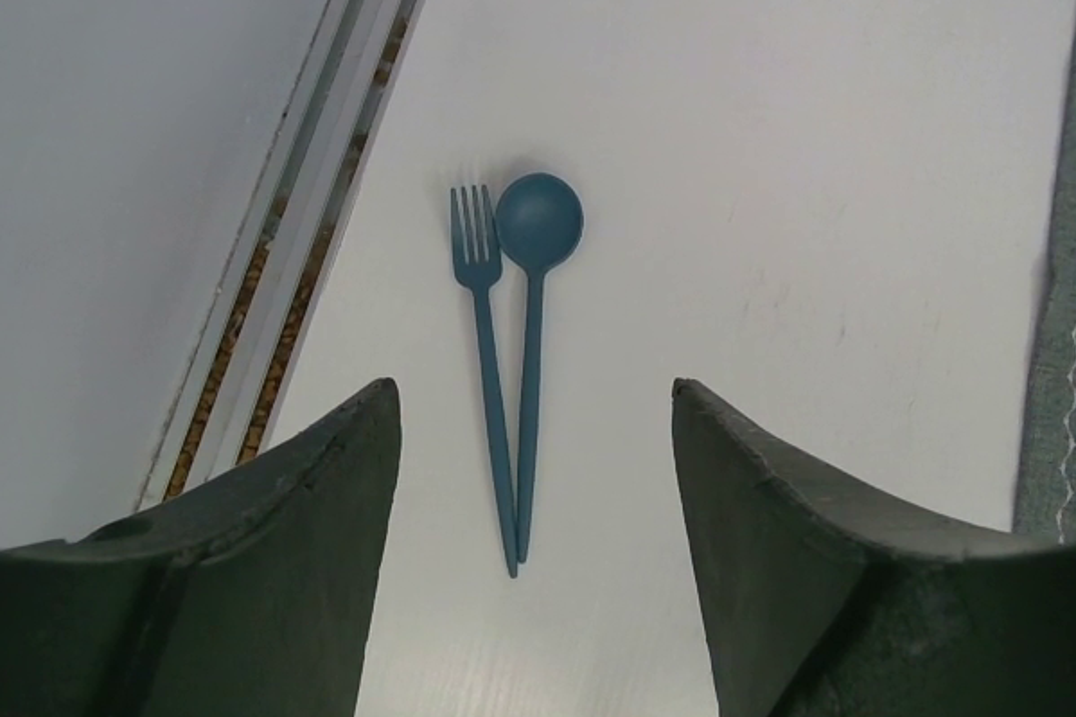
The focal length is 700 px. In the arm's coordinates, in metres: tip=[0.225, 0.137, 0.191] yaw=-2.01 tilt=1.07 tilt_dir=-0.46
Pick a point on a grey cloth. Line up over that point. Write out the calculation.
Grey cloth: at (1064, 498)
Spot straight below the gripper: (532, 424)
Gap right in the image ≈ 0.254 m
Gap up in the image ≈ -0.039 m
Image right, in the arm's axes = (cos(yaw), sin(yaw)) = (cos(-2.01), sin(-2.01)) = (-0.425, -0.905)
Image up, in the arm's axes = (-sin(yaw), cos(yaw)) = (0.905, -0.425)
Move = gap right * image right + gap up * image up = 0.254 * (-0.425, -0.905) + (-0.039) * (0.905, -0.425) = (-0.143, -0.213) m
New position = tip + move = (0.225, 0.137) + (-0.143, -0.213) = (0.082, -0.076) m
Distance to move = sqrt((-0.143)^2 + (-0.213)^2) = 0.257 m
Already lined up (within 0.02 m)? 0.257 >= 0.02, so no
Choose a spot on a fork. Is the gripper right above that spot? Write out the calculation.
Fork: at (476, 259)
Spot straight below the gripper: (532, 424)
Gap right in the image ≈ -0.025 m
Gap up in the image ≈ 0.078 m
Image right, in the arm's axes = (cos(yaw), sin(yaw)) = (cos(-2.01), sin(-2.01)) = (-0.425, -0.905)
Image up, in the arm's axes = (-sin(yaw), cos(yaw)) = (0.905, -0.425)
Move = gap right * image right + gap up * image up = -0.025 * (-0.425, -0.905) + 0.078 * (0.905, -0.425) = (0.081, -0.011) m
New position = tip + move = (0.225, 0.137) + (0.081, -0.011) = (0.306, 0.126) m
Distance to move = sqrt(0.081^2 + (-0.011)^2) = 0.082 m
Lined up (within 0.02 m)? 0.082 >= 0.02, so no
